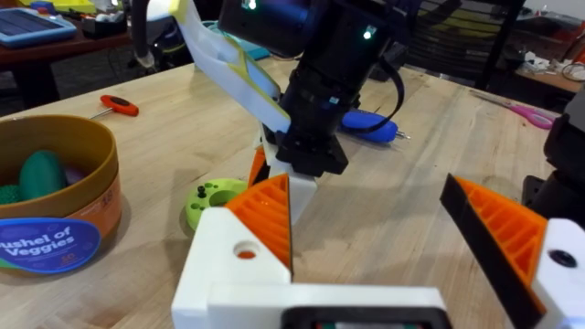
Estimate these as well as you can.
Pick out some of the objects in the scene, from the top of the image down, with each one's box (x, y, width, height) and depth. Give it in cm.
- black mesh chair: [406, 0, 119, 90], 147.6 cm
- blue solar panel: [0, 8, 77, 40], 83.7 cm
- pink scissors: [470, 90, 86, 40], 74.2 cm
- orange screwdriver: [90, 95, 49, 25], 54.1 cm
- blue screwdriver: [339, 109, 71, 34], 56.1 cm
- brown plastic bucket: [0, 115, 122, 159], 26.3 cm
- lime green plastic part: [19, 151, 48, 49], 30.8 cm
- lime green plastic part: [186, 178, 61, 52], 38.7 cm

